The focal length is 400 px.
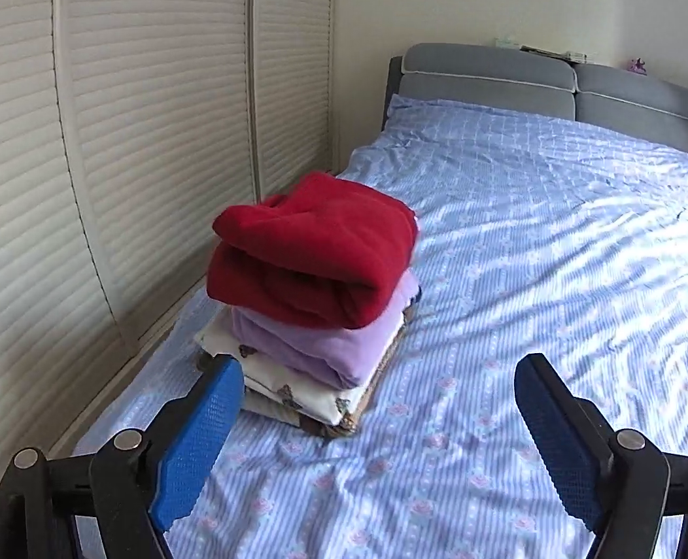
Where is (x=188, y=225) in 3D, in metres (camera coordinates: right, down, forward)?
(-0.552, -0.181, 1.338)

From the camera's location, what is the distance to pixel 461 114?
5.103ft

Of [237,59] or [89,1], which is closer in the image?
[89,1]

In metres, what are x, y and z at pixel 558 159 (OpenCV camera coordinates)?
(0.751, -0.418, 1.230)

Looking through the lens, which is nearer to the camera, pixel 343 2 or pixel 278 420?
pixel 278 420

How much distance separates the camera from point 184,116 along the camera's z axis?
117.1 cm

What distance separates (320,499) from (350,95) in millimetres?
2304

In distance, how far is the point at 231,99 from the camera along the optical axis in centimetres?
138.9

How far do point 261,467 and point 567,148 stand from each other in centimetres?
146.1

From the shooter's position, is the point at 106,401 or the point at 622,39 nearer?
the point at 106,401

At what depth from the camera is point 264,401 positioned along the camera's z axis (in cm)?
43.2

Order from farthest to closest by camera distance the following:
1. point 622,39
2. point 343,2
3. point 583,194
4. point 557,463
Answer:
point 343,2 > point 622,39 > point 583,194 > point 557,463

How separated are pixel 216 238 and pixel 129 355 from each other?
601mm

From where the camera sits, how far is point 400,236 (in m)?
0.419

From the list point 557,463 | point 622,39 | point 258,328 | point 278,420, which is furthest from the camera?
point 622,39

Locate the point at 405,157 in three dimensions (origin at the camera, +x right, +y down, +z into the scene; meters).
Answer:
(0.195, -0.394, 1.250)

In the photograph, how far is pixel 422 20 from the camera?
6.171 ft

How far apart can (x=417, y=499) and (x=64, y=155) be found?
3.170 ft

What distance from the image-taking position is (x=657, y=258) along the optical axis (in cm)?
66.0

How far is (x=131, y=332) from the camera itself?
1082mm

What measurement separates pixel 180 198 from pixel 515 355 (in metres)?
1.156

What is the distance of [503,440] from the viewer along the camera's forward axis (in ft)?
1.282

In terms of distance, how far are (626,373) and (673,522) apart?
0.764 ft
